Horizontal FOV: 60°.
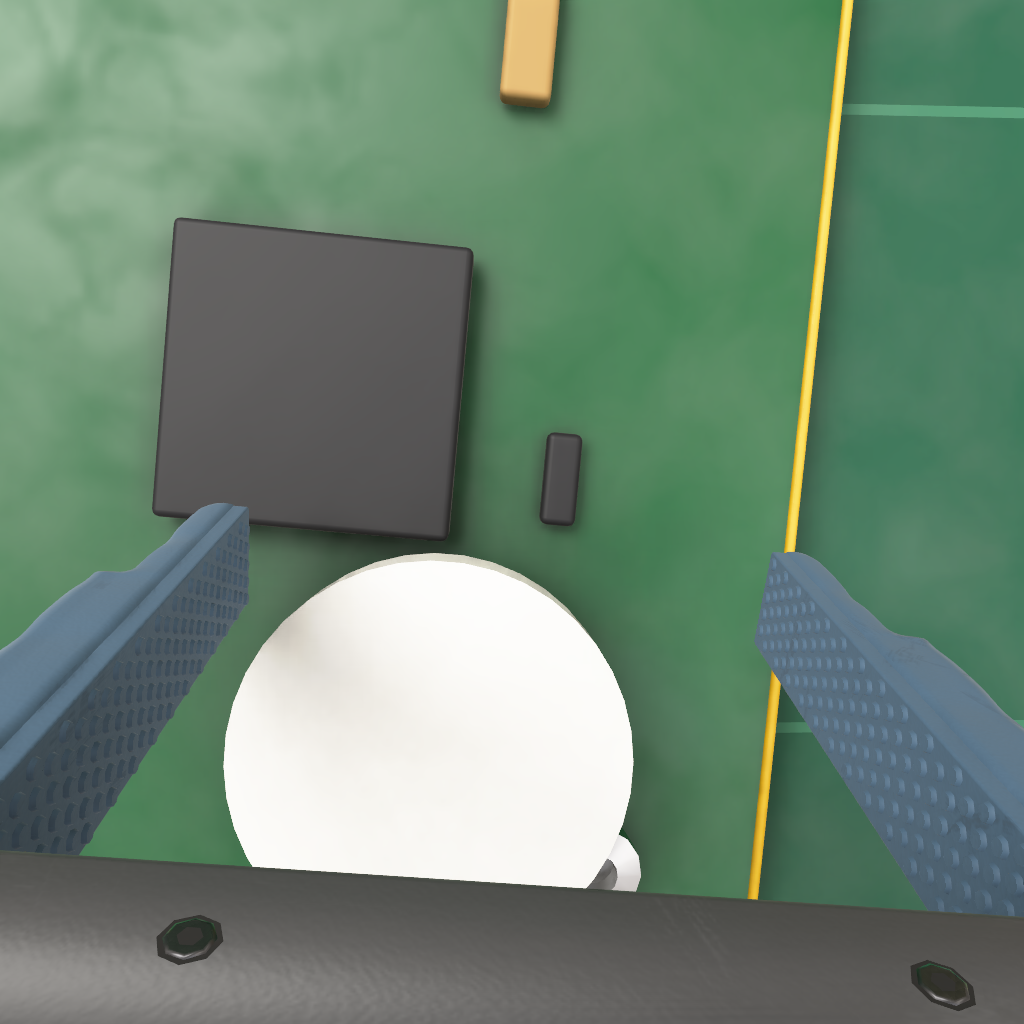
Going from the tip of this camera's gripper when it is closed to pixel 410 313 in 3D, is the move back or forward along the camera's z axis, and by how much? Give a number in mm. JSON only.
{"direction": "forward", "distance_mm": 28}

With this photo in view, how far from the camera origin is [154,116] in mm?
242

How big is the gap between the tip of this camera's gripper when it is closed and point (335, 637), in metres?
0.04

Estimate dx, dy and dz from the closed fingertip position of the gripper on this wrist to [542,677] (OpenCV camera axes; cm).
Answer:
(0.8, 2.5, 0.8)

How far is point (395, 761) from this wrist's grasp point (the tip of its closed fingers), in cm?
5.4

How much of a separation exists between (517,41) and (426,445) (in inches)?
4.41

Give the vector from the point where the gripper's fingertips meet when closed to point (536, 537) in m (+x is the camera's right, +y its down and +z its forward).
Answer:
(0.008, -0.008, 0.044)

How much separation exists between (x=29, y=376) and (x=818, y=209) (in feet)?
0.74

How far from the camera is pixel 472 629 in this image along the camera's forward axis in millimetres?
214

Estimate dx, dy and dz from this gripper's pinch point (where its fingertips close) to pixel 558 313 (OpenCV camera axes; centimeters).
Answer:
(1.4, -7.1, 4.1)

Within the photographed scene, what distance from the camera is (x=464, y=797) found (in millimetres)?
216

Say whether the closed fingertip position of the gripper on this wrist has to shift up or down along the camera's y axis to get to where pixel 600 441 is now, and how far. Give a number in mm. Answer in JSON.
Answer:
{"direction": "up", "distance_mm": 35}

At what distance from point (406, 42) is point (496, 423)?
10.8cm

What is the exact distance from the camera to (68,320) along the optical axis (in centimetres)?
24.3

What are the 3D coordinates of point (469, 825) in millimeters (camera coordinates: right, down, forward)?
(-10, 77, 216)

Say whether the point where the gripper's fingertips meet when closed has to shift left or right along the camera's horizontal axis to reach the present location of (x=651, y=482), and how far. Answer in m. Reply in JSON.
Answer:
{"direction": "right", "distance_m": 0.041}

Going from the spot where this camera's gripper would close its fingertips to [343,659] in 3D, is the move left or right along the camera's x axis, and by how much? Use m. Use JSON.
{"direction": "left", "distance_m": 0.040}

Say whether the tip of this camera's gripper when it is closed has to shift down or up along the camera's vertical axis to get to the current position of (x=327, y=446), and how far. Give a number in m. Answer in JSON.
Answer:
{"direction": "up", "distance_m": 0.033}

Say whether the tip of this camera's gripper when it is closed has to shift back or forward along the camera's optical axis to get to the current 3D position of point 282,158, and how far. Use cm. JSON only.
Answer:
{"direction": "forward", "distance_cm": 3.6}

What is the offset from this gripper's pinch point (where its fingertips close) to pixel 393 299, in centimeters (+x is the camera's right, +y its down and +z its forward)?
(-3.1, -7.2, 2.8)
